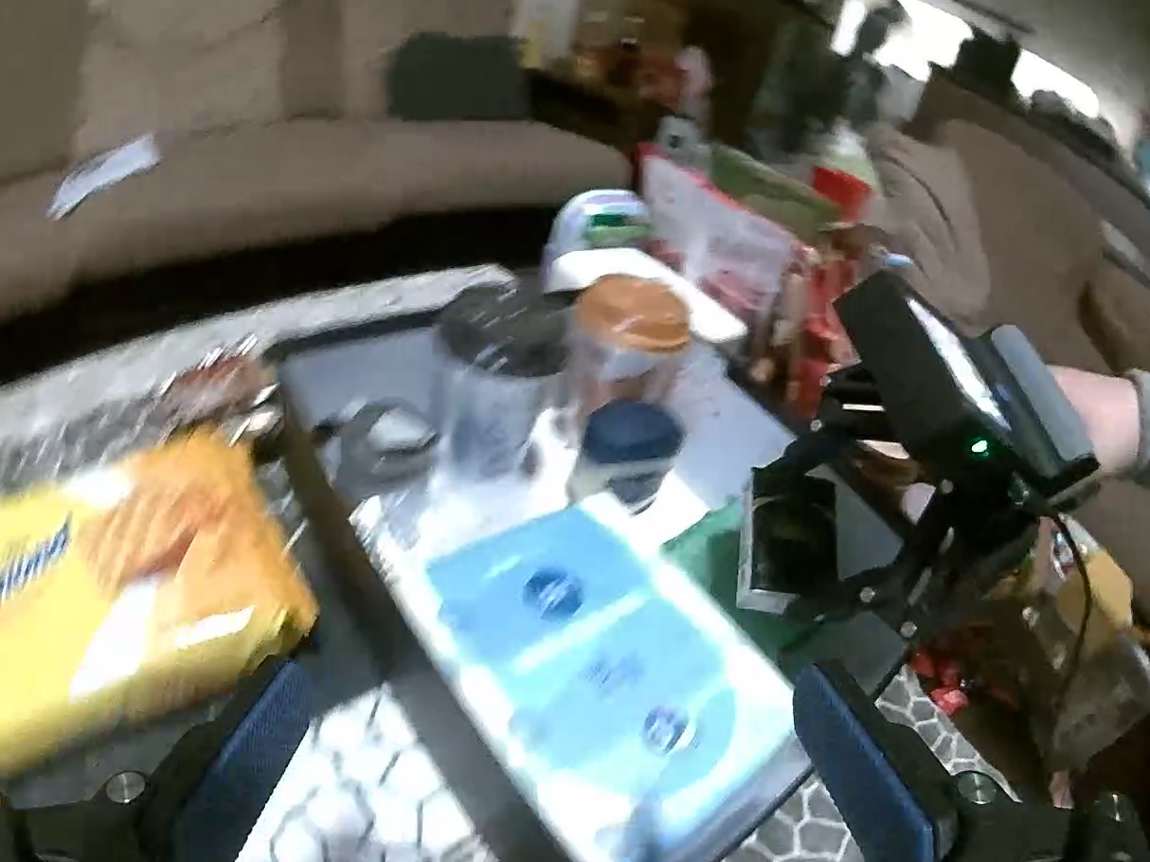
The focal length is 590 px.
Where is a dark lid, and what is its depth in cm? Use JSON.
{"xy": [503, 330], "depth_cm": 31.3}
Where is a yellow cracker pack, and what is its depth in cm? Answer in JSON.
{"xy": [124, 590], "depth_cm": 22.9}
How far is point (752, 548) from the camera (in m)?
0.277
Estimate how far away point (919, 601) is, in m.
0.215
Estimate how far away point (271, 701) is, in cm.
9.2
